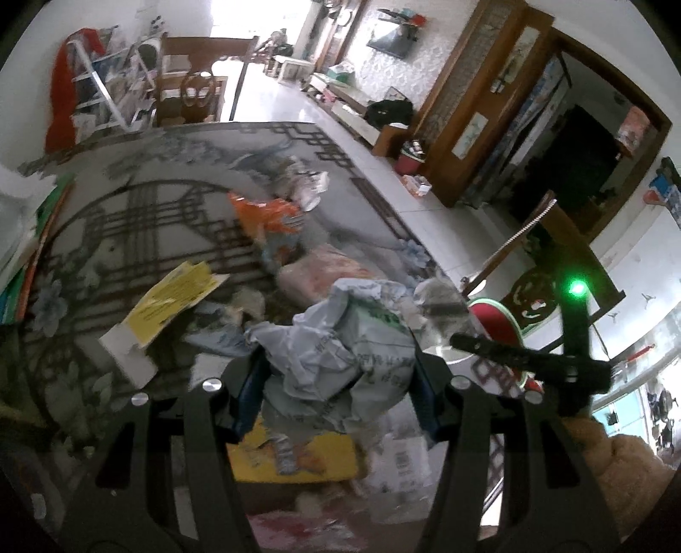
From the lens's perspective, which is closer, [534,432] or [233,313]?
[534,432]

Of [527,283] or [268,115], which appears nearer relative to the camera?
[527,283]

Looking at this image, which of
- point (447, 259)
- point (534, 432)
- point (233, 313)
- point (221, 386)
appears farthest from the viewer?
point (447, 259)

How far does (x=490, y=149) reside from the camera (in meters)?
1.95

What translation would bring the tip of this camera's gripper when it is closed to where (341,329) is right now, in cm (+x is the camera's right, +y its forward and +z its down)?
(0.1, -3.1, -1.1)

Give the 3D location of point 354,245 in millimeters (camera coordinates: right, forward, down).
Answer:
(25, 407, -34)

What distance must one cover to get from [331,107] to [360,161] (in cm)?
119.0

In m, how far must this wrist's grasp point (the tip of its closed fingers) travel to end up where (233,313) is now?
0.14

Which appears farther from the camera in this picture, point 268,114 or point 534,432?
point 268,114

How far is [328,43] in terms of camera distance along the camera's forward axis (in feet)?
10.11

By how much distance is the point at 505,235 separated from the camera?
2.61 metres

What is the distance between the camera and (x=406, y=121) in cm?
239.2

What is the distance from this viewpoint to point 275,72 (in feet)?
11.60

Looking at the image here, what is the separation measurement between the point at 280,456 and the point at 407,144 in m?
2.57

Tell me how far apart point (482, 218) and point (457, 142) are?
941 mm

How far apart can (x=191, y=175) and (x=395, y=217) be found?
388 mm

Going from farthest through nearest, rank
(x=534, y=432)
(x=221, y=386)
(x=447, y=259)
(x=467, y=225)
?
(x=467, y=225), (x=447, y=259), (x=221, y=386), (x=534, y=432)

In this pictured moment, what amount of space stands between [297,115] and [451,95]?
1709mm

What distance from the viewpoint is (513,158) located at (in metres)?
2.34

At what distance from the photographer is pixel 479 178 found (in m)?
2.23

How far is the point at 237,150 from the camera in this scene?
47.1 cm

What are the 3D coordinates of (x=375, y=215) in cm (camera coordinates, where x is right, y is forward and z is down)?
(7.0, 48.0, -9.6)

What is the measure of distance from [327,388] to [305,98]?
3991mm

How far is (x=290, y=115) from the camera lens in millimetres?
2586

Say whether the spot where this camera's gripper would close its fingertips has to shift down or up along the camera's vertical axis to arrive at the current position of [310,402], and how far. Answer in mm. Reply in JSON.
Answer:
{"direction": "down", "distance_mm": 18}

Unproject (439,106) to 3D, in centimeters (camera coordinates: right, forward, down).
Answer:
(98.3, 207.1, -157.0)

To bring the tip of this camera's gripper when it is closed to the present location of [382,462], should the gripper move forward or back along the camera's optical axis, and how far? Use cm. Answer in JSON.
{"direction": "forward", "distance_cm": 4.9}
